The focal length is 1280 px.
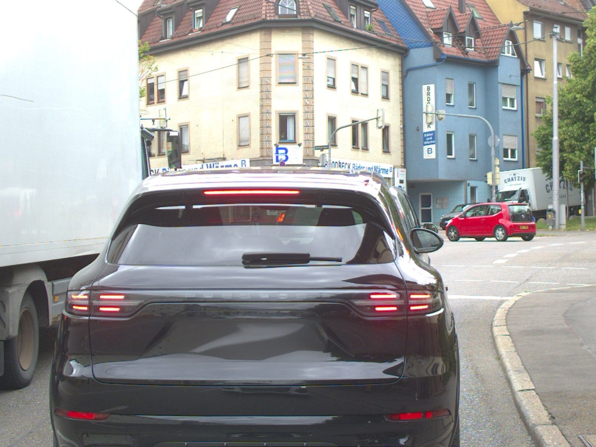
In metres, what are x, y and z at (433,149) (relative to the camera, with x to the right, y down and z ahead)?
(8.30, -4.52, 78.29)

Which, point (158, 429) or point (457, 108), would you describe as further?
point (457, 108)

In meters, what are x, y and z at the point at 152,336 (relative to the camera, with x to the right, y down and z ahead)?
(-0.65, 0.50, 5.68)

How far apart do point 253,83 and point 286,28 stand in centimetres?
367

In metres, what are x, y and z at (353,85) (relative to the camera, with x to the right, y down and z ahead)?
(3.15, -7.75, 72.16)

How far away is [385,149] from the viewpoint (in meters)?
75.4

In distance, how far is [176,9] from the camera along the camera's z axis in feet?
250

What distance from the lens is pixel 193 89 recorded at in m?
75.5

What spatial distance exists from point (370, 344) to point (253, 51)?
65.6 metres

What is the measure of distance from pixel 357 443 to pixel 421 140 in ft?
242

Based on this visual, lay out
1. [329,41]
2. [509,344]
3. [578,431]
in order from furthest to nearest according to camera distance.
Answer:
[329,41]
[509,344]
[578,431]

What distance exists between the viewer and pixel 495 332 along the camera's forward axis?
13.8 m

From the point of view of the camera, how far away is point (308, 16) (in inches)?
2718

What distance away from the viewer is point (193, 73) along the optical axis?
75.2 meters

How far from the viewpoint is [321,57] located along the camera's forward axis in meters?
69.1

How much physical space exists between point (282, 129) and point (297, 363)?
63.6 meters

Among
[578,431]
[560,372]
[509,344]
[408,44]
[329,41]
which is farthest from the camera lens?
[408,44]

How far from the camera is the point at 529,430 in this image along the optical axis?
825 cm

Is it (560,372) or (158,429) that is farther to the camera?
(560,372)

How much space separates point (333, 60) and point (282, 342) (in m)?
65.4

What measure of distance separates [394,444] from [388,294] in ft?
2.16

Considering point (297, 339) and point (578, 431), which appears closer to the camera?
point (297, 339)

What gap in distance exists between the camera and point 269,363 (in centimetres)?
554
